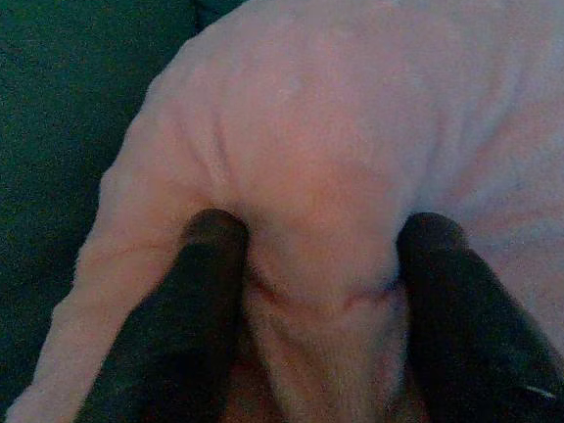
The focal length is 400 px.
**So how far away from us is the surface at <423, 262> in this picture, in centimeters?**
7.3 cm

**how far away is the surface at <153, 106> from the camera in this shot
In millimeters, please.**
137 mm

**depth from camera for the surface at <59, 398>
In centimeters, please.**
8.2 cm

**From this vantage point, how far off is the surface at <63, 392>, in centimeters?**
8.3 cm

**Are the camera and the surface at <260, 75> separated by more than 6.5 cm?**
yes

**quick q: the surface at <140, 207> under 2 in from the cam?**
no

